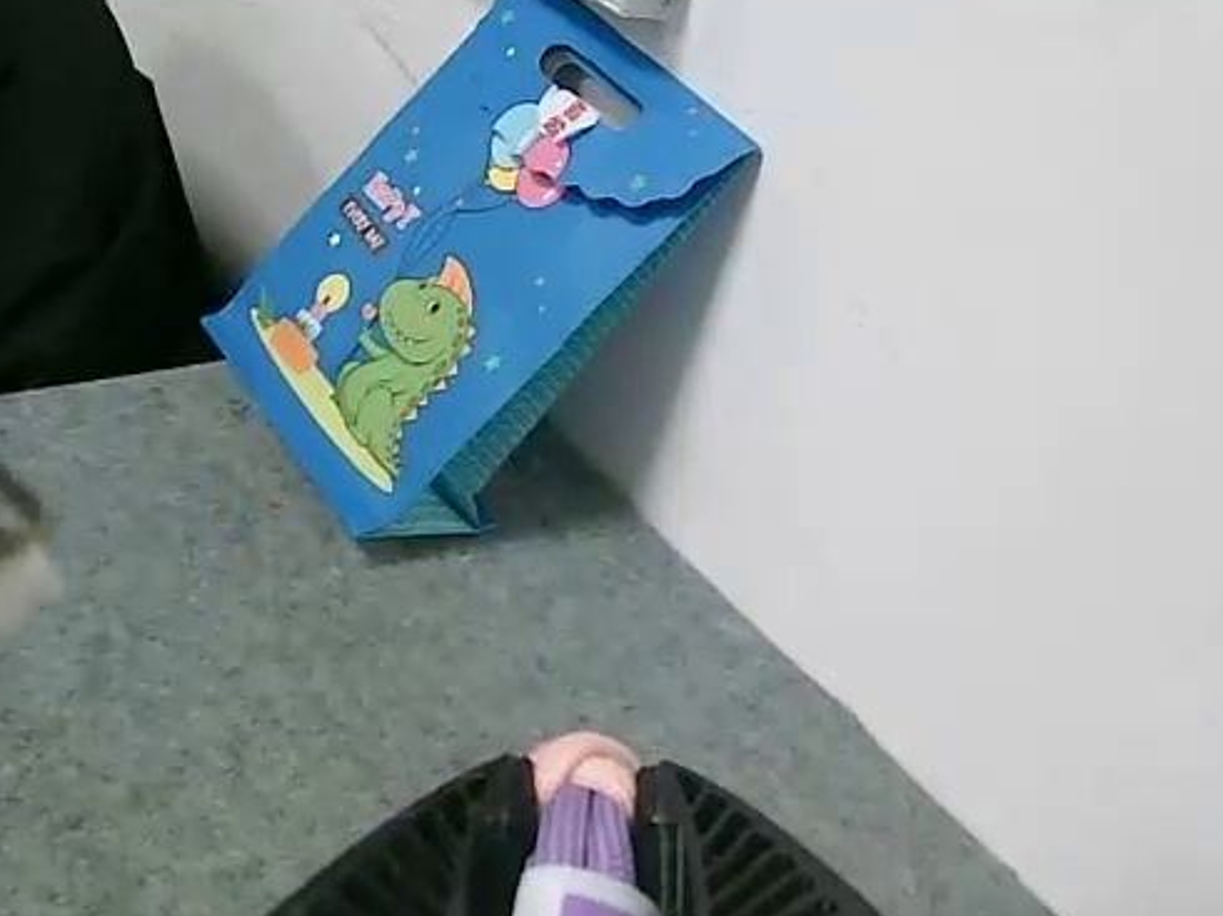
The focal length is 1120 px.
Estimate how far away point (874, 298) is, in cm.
50.0
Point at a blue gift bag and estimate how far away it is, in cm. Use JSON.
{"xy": [420, 318], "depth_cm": 57.1}
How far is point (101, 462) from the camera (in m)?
0.56
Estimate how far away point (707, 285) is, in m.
0.57
